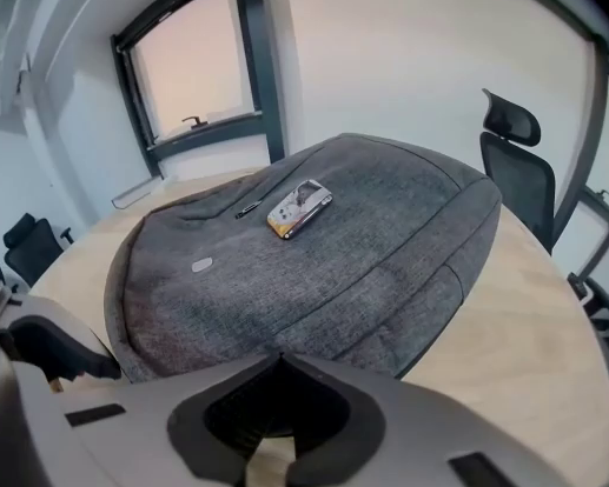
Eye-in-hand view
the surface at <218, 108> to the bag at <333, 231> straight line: 0.986 metres
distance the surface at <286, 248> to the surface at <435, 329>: 0.137 metres
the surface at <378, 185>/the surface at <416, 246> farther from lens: The surface at <378, 185>
